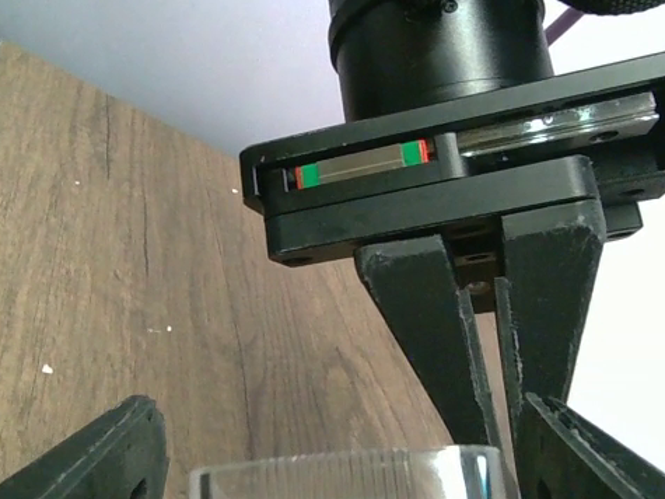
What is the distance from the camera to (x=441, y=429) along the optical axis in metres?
0.460

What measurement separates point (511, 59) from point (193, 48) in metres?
0.445

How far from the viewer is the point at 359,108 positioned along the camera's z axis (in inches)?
5.58

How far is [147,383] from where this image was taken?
29.3 centimetres

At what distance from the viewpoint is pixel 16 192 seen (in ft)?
1.037

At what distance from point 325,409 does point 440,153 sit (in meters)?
0.292

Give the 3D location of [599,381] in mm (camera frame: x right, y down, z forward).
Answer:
(337, 167, 690)

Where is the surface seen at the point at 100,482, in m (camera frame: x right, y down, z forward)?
(-0.030, 0.030, 0.071)

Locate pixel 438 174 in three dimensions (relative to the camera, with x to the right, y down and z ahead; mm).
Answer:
(23, -16, 116)

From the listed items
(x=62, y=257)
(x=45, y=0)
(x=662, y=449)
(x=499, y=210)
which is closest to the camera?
(x=499, y=210)

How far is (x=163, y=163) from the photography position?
0.440 metres

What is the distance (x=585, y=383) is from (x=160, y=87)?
0.619 meters

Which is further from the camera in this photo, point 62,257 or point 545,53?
point 62,257

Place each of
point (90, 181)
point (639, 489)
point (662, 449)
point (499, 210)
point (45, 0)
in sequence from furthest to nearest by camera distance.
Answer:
point (662, 449) > point (45, 0) > point (90, 181) > point (499, 210) > point (639, 489)

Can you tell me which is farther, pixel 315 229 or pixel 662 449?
pixel 662 449

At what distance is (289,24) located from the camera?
515 millimetres

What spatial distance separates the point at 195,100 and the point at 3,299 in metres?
0.331

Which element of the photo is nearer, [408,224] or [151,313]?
[408,224]

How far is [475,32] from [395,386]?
1.212 feet

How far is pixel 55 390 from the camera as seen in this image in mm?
255

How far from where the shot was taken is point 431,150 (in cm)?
11.8

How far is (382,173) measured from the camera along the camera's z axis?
11.9cm
